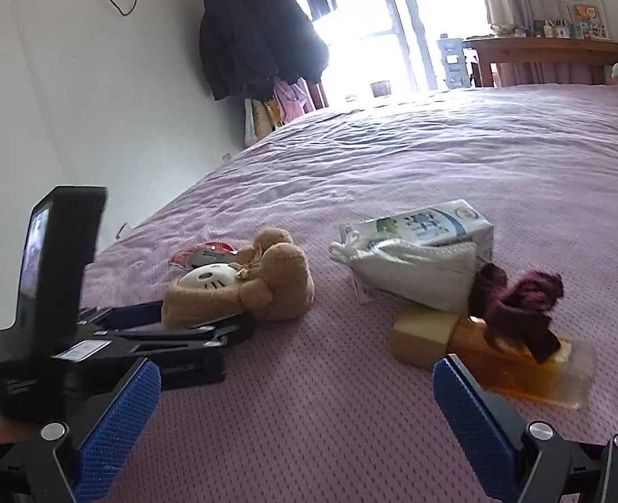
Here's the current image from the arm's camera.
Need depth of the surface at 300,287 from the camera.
around 239mm

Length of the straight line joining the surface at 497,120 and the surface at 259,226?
around 573mm

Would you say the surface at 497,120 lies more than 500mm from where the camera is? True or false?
true

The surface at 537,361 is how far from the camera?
around 134mm

